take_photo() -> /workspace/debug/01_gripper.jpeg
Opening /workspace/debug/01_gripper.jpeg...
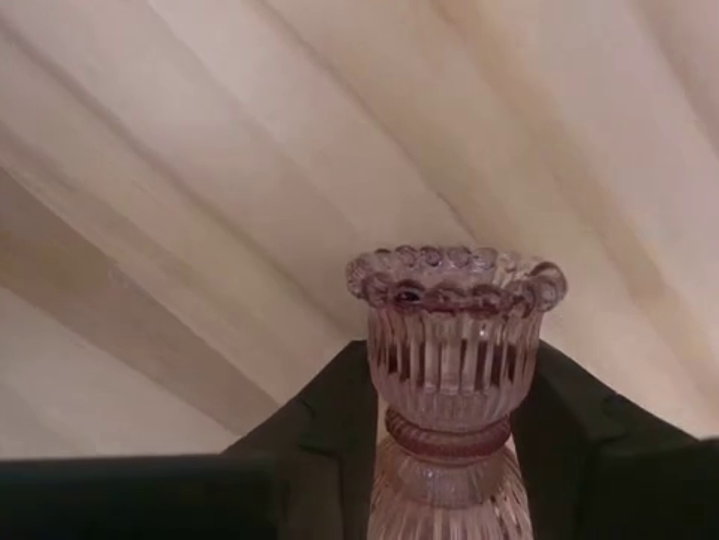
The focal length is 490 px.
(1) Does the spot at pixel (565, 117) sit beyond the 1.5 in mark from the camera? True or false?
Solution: true
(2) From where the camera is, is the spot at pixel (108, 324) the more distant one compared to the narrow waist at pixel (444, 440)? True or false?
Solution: true
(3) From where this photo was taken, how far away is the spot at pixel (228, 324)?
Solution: 4.6 in.
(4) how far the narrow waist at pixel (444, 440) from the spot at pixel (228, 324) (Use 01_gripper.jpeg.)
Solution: They're about 2.3 in apart.
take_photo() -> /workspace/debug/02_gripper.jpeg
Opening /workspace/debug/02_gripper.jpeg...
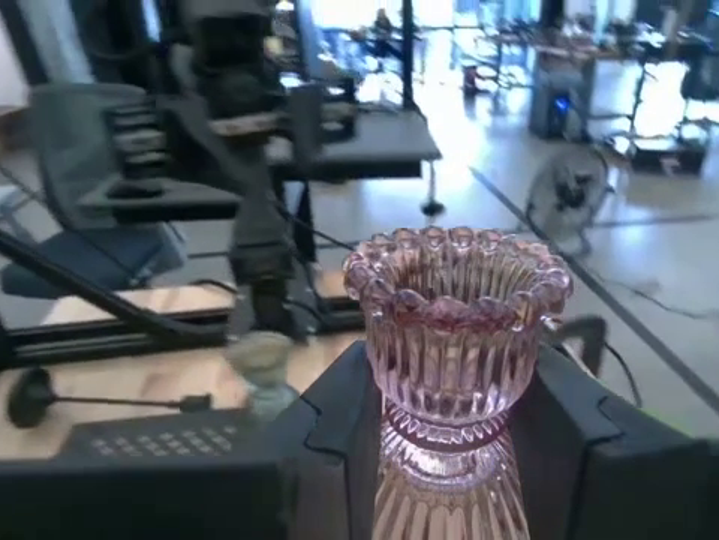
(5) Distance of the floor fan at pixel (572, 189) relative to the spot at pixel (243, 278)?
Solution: Looks like 96.0 in.
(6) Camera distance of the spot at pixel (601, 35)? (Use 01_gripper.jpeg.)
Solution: Around 3.6 in.
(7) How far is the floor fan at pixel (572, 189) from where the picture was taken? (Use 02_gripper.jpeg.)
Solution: Roughly 103.7 in from the viewpoint.
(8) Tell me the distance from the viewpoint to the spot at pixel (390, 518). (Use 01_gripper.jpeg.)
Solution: It's 3.5 in away.
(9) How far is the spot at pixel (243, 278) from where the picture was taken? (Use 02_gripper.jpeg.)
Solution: Estimated at 25.5 in.
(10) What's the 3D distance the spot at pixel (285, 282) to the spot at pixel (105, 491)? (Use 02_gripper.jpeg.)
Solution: Roughly 25.9 in in a straight line.
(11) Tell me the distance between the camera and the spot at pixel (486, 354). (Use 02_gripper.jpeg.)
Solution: That's 2.9 in.
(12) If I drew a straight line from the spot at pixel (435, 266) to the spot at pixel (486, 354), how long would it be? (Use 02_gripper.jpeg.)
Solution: That's roughly 1.2 in.
